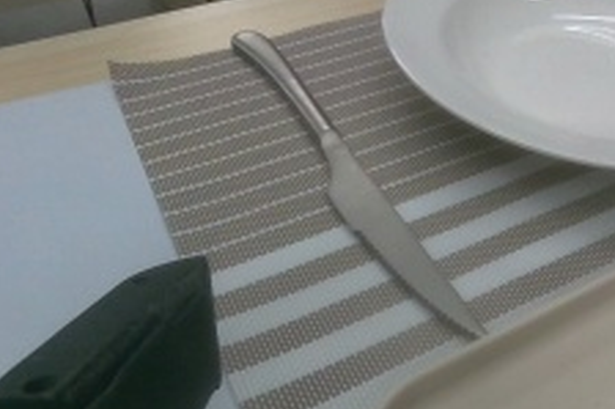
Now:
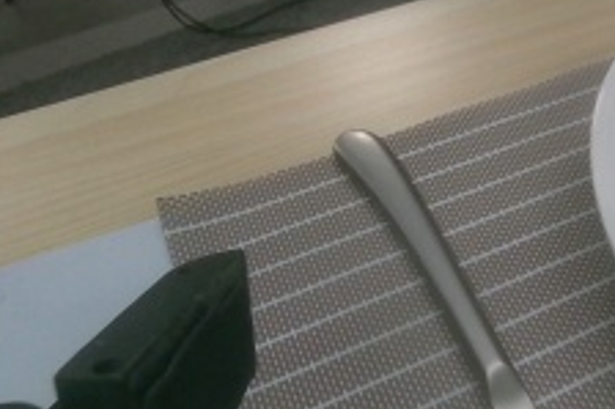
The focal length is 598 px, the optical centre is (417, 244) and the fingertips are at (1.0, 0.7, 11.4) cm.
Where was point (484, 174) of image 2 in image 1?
[333, 54]
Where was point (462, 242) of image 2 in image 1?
[315, 87]
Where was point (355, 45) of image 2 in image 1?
[252, 8]
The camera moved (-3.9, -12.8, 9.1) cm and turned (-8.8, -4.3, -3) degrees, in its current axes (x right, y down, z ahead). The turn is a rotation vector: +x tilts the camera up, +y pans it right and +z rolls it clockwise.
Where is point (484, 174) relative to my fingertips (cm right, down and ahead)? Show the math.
In image 1: (333, 54)
Lens distortion: small
Without the rotation = (333, 54) rotated by (8.8, 4.3, 3) degrees = (388, -55)
Disparity in y = -55 - 174 = -229 px
Pixels from centre = -55 - 244 = -299 px
Depth = (focal length * move down - pixels from centre * move ahead) / disparity = (598 * (-12.8) - (-299) * 9.1) / (-229) = (-7654.4 - (-2720.9)) / (-229) = -4933.5 / (-229) = 21.5 cm
Right of the camera = (x - centre x) * depth / focal length = (484 - 417) * 21.5 / 598 = 2.4 cm
Down from the camera = (y - centre y) * depth / focal length = (174 - 244) * 21.5 / 598 = -2.5 cm
From the fingertips = (right, down, depth) - fingertips = (2.4, -2.5, 21.5) - (1.0, 0.7, 11.4) = (1.4, -3.2, 10.1) cm
If I closed now, would that point be between the fingertips? no
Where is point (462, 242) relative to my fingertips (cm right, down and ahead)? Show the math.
In image 1: (315, 87)
Lens distortion: small
Without the rotation = (315, 87) rotated by (8.8, 4.3, 3) degrees = (368, -18)
Disparity in y = -18 - 242 = -260 px
Pixels from centre = -18 - 244 = -262 px
Depth = (focal length * move down - pixels from centre * move ahead) / disparity = (598 * (-12.8) - (-262) * 9.1) / (-260) = (-7654.4 - (-2384.2)) / (-260) = -5270.2 / (-260) = 20.3 cm
Right of the camera = (x - centre x) * depth / focal length = (462 - 417) * 20.3 / 598 = 1.5 cm
Down from the camera = (y - centre y) * depth / focal length = (242 - 244) * 20.3 / 598 = -0.1 cm
From the fingertips = (right, down, depth) - fingertips = (1.5, -0.1, 20.3) - (1.0, 0.7, 11.4) = (0.5, -0.8, 8.9) cm
If I closed now, would that point be between the fingertips? no
